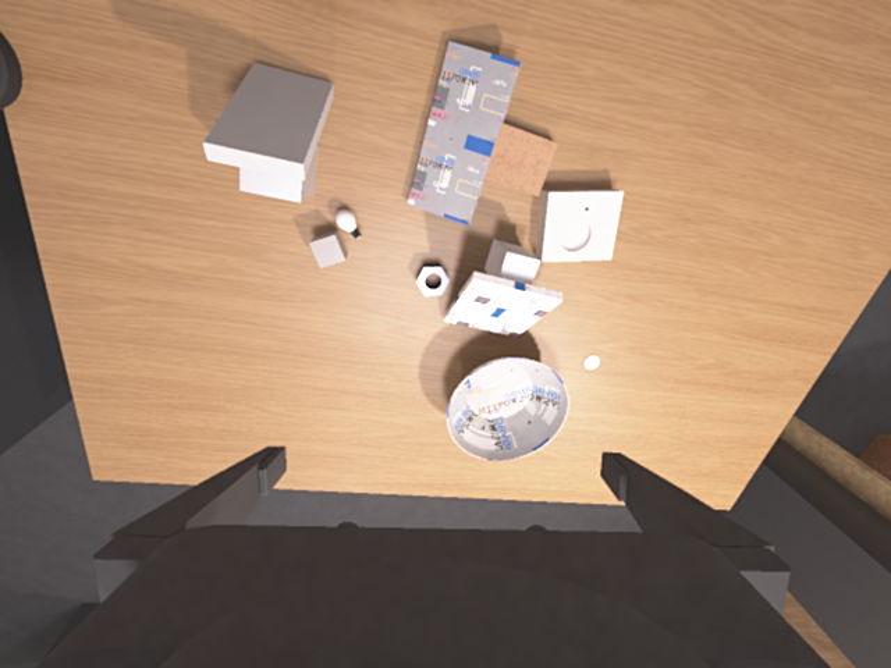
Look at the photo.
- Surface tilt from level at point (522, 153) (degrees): 0
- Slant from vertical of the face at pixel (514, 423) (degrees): 38
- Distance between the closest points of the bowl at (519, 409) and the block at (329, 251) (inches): 9
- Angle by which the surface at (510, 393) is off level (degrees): 0
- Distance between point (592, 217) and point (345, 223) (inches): 12
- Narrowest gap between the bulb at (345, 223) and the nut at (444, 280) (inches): 3
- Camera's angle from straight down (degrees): 26
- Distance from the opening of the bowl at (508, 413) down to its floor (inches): 2
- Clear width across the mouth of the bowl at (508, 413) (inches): 7
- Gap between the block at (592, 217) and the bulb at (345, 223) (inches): 9
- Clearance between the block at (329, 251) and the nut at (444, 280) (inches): 4
